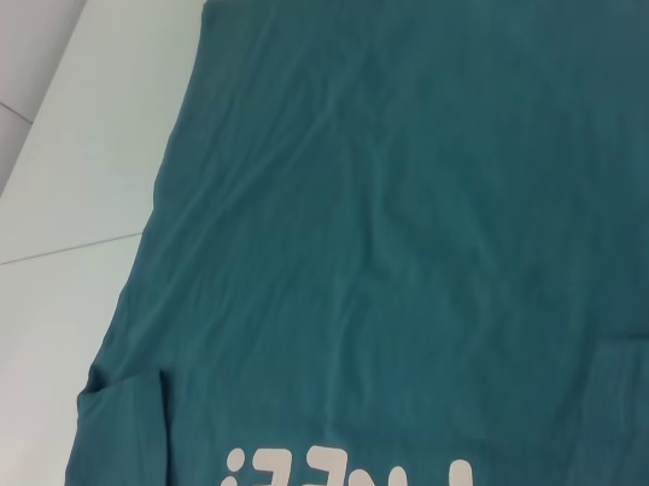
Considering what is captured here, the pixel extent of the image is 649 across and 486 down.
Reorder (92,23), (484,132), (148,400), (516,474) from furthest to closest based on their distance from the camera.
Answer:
(92,23)
(148,400)
(484,132)
(516,474)

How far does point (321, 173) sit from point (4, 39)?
0.646m

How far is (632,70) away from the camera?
15.22 inches

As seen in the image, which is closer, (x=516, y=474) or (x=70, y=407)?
(x=516, y=474)

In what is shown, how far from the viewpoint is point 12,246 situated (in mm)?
814

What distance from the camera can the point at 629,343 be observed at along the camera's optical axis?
32.2 cm

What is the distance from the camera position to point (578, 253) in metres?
0.358

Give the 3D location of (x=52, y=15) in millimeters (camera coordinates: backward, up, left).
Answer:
(-1015, 315, 376)

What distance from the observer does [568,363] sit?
1.100 feet

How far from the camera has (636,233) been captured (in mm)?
343

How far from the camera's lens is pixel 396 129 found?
488 millimetres

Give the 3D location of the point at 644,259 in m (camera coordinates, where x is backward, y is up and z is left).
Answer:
(-0.335, -0.008, -0.145)

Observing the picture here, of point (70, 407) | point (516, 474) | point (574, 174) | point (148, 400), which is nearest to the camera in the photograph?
point (516, 474)

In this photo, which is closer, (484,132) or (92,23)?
(484,132)

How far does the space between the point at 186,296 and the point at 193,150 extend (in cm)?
15.5

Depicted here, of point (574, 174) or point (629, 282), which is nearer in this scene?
point (629, 282)

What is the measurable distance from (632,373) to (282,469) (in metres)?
0.199

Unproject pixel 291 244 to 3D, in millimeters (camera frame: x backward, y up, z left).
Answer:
(-503, -1, 23)

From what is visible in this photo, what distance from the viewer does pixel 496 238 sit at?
1.290ft

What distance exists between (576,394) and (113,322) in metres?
0.393

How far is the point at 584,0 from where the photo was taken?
431mm

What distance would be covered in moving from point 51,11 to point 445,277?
829 mm

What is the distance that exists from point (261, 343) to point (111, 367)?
0.158m
